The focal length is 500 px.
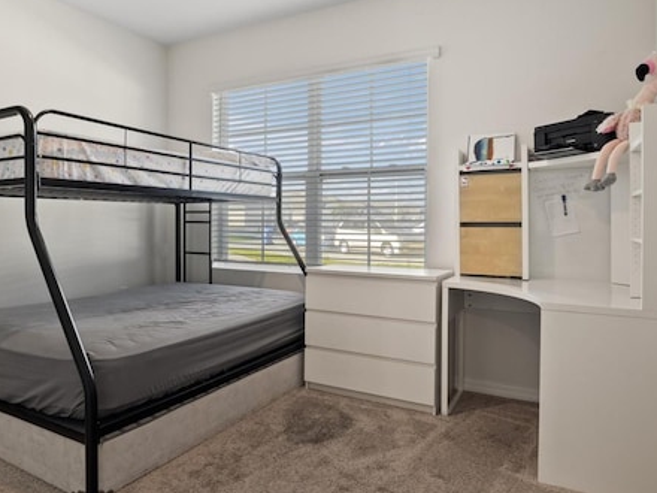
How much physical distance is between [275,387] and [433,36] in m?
2.28

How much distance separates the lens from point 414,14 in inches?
123

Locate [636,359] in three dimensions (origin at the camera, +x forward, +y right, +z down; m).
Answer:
(1.88, 1.06, 0.39)

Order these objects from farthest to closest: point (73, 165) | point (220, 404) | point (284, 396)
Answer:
1. point (284, 396)
2. point (220, 404)
3. point (73, 165)

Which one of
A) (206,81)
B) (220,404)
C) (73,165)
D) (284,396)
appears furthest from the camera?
(206,81)

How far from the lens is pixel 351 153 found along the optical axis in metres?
3.37

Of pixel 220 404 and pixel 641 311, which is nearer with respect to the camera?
pixel 641 311

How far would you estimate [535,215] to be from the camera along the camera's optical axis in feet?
9.46

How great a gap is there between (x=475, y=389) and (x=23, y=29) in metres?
3.52

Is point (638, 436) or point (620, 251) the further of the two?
point (620, 251)

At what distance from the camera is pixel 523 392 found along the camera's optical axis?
2.97 meters

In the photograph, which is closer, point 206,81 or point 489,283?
point 489,283

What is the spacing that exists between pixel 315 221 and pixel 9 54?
2214 mm

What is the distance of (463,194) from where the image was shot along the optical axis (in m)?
2.83

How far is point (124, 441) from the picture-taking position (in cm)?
176

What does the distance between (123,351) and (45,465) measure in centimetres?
51

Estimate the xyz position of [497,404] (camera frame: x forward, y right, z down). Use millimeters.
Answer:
(2873, 909, 856)

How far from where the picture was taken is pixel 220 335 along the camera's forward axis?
226 centimetres

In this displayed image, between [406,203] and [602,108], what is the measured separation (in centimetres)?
114

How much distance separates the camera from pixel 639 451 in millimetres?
1886

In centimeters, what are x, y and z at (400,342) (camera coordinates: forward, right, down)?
(267, 37, 50)

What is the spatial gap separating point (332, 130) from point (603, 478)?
2.41 meters

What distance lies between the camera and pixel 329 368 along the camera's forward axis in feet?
9.37
